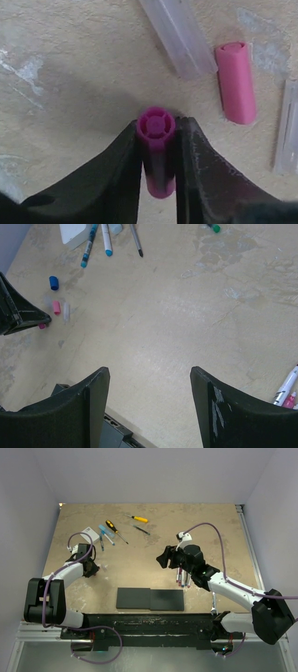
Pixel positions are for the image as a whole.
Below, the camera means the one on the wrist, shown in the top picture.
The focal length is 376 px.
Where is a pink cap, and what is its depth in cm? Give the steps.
Pixel: (235, 82)
Edges: (230, 42), (240, 124)
Apparent span = sqrt((240 - 230)^2 + (124 - 42)^2) = 83 px
True span ≈ 3.3 cm
Distance = focal length * true span / apparent span = 376 * 3.3 / 83 = 14.9 cm
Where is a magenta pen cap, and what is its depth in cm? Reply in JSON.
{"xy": [158, 150], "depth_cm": 12.2}
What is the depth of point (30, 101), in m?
0.141
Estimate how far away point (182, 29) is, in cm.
13.5
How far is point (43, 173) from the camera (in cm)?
15.1
